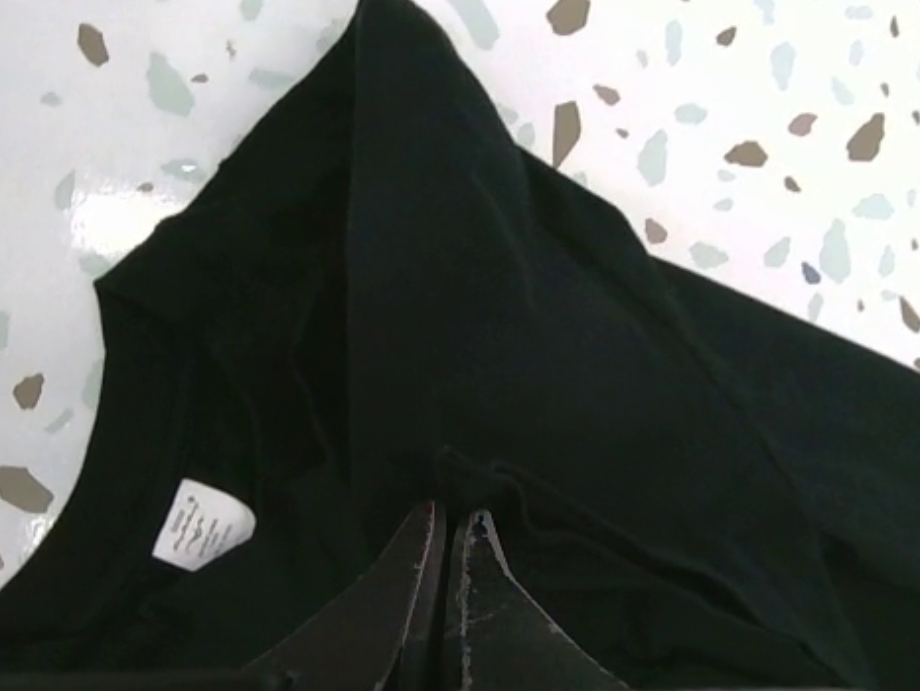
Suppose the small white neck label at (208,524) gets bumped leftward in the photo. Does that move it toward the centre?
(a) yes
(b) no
b
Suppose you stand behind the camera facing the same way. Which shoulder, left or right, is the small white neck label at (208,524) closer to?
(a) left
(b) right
a
